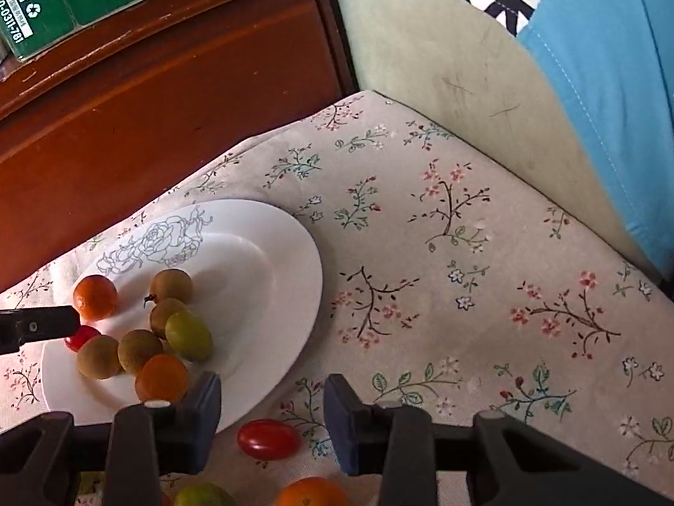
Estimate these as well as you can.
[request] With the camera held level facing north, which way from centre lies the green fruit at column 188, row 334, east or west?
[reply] west
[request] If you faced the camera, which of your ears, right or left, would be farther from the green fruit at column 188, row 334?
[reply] left
